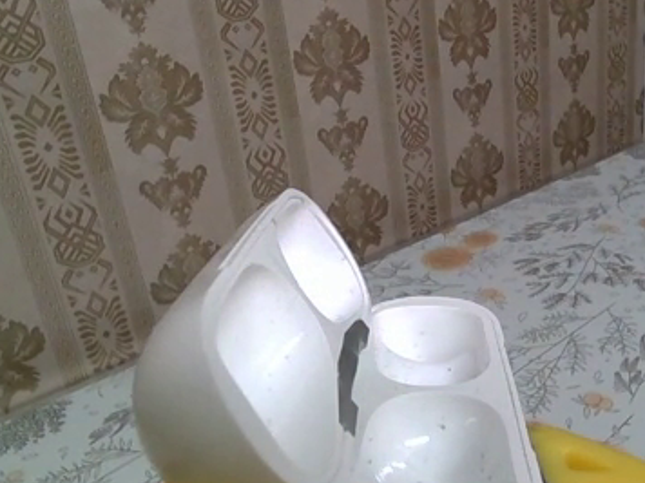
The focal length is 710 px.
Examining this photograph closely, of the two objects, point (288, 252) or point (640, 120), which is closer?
point (288, 252)

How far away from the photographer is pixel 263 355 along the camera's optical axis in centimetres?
6.7

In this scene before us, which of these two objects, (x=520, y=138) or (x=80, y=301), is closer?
(x=80, y=301)

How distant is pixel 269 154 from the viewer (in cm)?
53.7

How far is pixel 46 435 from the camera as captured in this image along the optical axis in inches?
17.11

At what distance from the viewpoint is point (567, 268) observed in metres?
0.513

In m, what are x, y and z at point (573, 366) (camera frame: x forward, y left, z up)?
(0.408, -0.149, -0.075)

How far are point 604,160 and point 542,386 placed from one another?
385 mm

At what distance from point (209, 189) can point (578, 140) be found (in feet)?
1.358

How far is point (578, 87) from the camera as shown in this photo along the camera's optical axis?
27.56 inches

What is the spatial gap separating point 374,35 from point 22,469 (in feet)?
1.243

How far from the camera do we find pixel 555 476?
0.073 metres

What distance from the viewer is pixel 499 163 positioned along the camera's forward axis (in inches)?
26.35

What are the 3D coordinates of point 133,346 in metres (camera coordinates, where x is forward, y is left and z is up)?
(0.526, 0.133, -0.074)

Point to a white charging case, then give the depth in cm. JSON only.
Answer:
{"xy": [439, 471], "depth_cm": 7.2}

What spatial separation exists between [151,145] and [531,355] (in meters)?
0.285

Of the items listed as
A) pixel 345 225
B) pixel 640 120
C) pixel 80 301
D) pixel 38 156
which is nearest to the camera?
pixel 38 156

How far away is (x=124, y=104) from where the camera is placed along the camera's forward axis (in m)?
0.472
